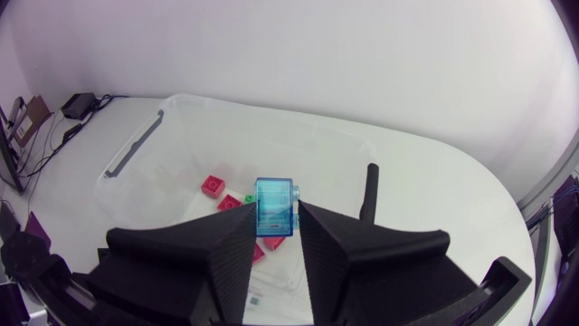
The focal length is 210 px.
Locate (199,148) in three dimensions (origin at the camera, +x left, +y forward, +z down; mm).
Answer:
(130, 309, -7)

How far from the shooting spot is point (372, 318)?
2.6 cm

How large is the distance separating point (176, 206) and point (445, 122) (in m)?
0.668

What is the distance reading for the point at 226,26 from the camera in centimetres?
38.3

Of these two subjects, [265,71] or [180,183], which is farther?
[265,71]

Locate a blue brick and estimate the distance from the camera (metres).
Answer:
[275, 207], 0.107 metres

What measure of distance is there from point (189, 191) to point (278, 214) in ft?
0.962

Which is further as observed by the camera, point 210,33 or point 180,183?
point 210,33

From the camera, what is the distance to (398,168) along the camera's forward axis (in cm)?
39.8

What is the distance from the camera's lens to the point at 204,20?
0.374 meters

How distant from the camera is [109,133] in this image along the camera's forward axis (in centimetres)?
46.7

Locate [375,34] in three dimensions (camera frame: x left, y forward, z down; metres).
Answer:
(-0.190, 0.334, -0.237)

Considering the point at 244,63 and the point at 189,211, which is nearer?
the point at 189,211

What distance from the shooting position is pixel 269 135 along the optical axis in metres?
0.250

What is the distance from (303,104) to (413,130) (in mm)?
318

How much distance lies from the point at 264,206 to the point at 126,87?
0.761 m

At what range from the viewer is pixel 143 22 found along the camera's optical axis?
1.226ft

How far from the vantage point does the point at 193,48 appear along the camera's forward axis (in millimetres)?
435
